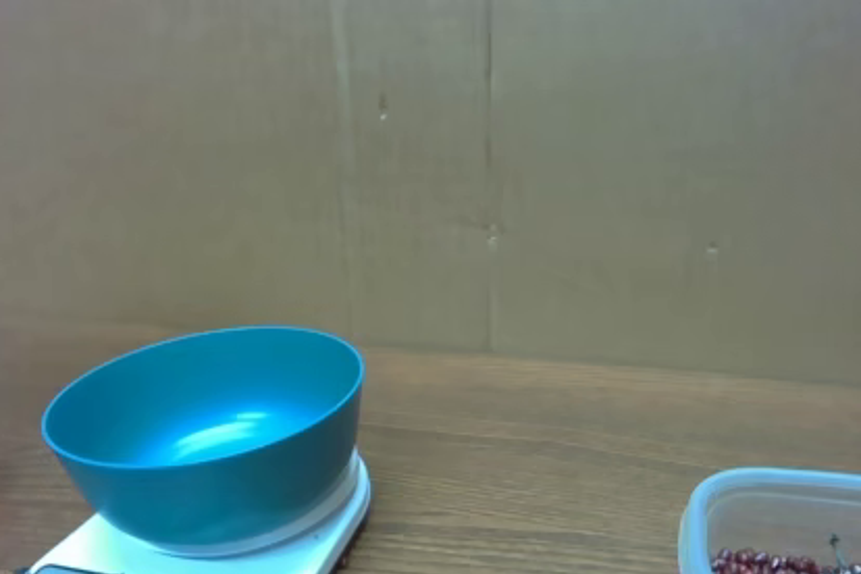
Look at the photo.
width of the blue bowl - 13.7 cm
